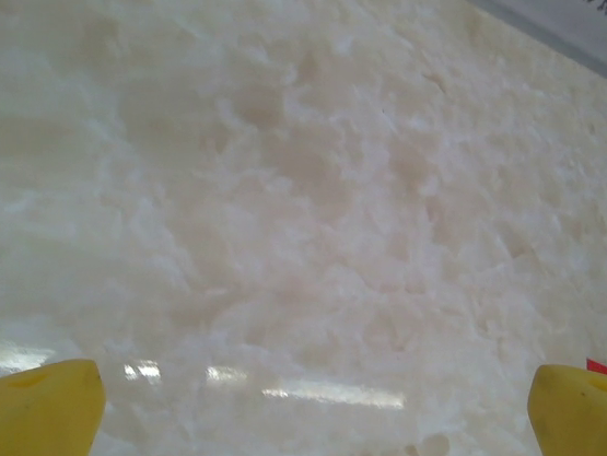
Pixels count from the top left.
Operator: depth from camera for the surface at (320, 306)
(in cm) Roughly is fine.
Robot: The range from the camera to the surface at (320, 306) is 30 centimeters.
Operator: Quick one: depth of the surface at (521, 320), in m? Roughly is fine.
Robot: The surface at (521, 320) is at a depth of 0.37 meters.
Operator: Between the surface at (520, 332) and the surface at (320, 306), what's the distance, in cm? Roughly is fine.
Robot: The distance from the surface at (520, 332) to the surface at (320, 306) is 19 centimeters.
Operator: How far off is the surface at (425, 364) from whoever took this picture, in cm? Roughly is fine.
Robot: The distance between the lens and the surface at (425, 364) is 32 centimeters.
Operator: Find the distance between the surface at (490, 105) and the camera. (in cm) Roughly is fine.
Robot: Looking through the camera, the surface at (490, 105) is about 42 centimeters away.
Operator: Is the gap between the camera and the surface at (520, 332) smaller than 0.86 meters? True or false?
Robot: True.
